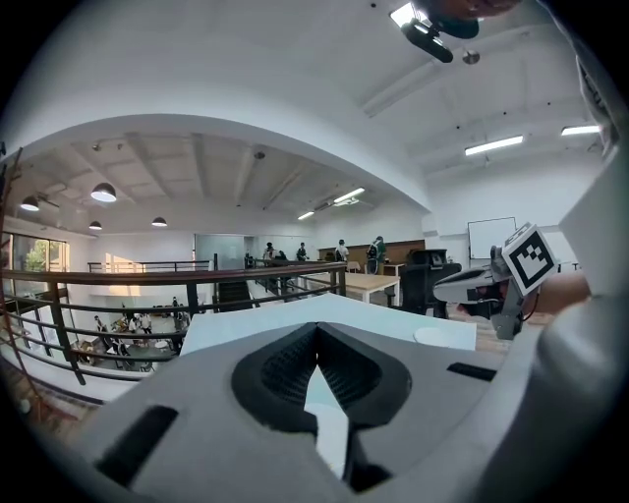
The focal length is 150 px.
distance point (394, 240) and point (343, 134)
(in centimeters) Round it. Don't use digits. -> Three hundred eighty-two centimetres.
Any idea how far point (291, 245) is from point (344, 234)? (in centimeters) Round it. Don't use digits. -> Two hundred seventeen centimetres.
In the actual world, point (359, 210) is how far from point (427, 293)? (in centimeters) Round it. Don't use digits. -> Four hundred eighty-six centimetres.
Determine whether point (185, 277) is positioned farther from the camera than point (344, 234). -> No.
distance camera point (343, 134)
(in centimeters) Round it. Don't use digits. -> One hundred fifty-six centimetres.
